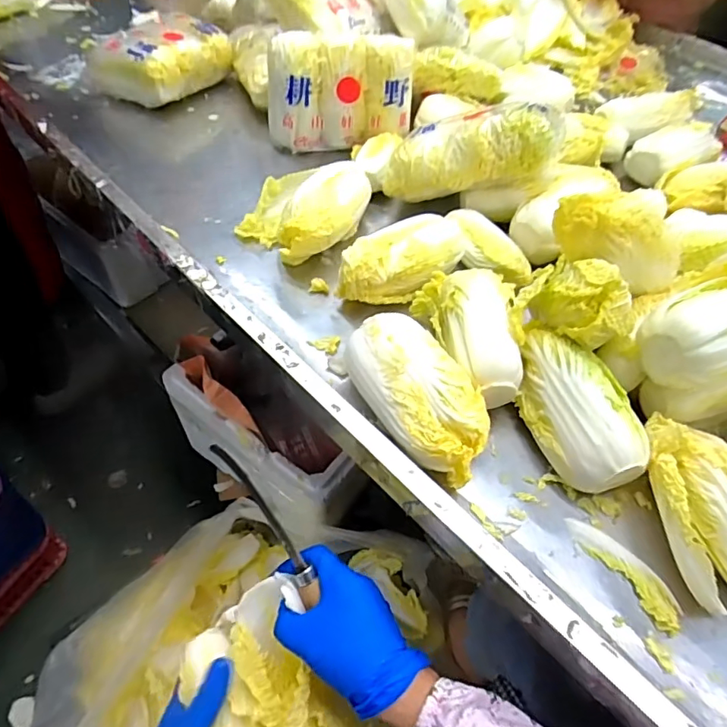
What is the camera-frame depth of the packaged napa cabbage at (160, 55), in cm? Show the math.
Opposite edges: (94, 84), (227, 35)
Physical size parallel to the image plane ~ 20.9 cm
Size in the image = sqrt((227 - 94)**2 + (84 - 35)**2) = 142 px
Focal length ~ 520 px
Distance from the camera = focal length * physical size / size in the image = 520 * 20.9 / 142 = 76.5 cm
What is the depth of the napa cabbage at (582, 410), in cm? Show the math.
Opposite edges: (529, 330), (621, 486)
Physical size parallel to the image plane ~ 15.0 cm
Size in the image = sqrt((621 - 529)**2 + (486 - 330)**2) = 181 px
Distance from the camera = focal length * physical size / size in the image = 520 * 15.0 / 181 = 43.1 cm
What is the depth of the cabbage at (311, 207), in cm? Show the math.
Opposite edges: (240, 238), (366, 173)
Physical size parallel to the image plane ~ 16.2 cm
Size in the image = sqrt((366 - 240)**2 + (238 - 173)**2) = 142 px
Distance from the camera = focal length * physical size / size in the image = 520 * 16.2 / 142 = 59.3 cm
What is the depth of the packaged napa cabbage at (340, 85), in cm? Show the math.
Opposite edges: (268, 90), (412, 90)
Physical size parallel to the image plane ~ 19.0 cm
Size in the image = 412 - 268 = 144 px
Distance from the camera = focal length * physical size / size in the image = 520 * 19.0 / 144 = 68.6 cm
